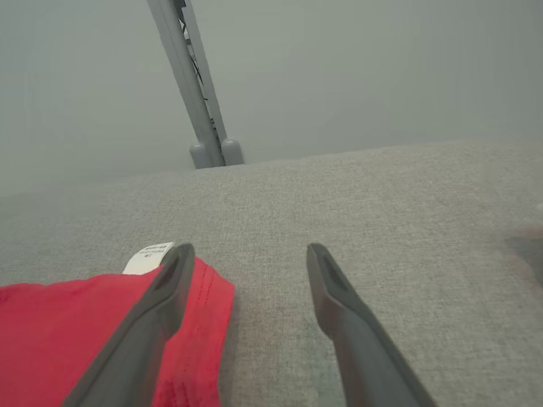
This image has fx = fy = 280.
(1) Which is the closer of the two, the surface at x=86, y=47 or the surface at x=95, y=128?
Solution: surface at x=86, y=47
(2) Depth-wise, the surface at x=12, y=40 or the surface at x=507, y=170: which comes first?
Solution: surface at x=507, y=170
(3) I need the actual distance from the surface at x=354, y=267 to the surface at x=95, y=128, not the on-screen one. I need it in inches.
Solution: 24
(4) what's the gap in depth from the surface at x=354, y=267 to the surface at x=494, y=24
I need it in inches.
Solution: 11
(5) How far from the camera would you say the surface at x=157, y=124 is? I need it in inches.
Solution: 22
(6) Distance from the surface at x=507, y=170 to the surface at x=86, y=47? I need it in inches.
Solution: 23
